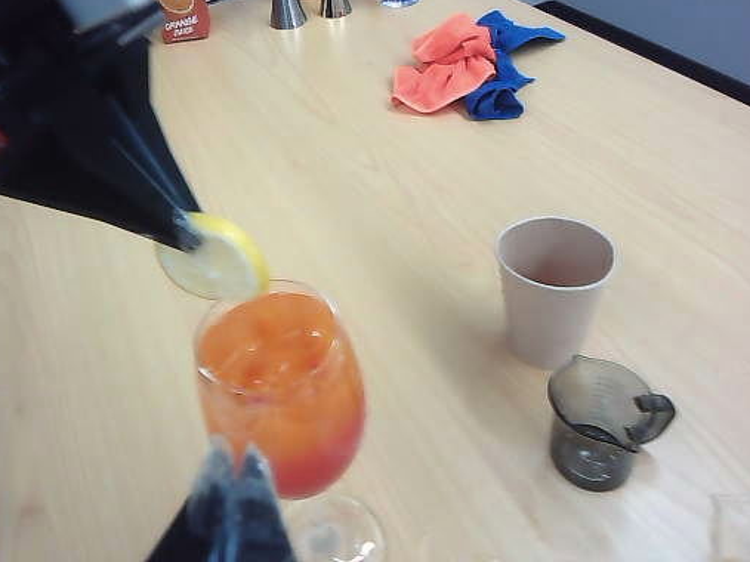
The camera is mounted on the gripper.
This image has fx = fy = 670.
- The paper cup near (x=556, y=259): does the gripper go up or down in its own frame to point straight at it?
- You'd move down.
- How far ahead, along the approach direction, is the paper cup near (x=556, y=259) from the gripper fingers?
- 13.4 in in the pointing direction.
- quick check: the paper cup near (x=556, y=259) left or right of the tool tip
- I'm going with right.
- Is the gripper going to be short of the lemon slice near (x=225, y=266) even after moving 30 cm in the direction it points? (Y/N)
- N
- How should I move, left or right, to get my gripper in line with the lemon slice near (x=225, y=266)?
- Left, as far as I can tell.
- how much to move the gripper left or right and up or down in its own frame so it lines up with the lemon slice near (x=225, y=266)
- Move 1.1 in left and 3.6 in down.
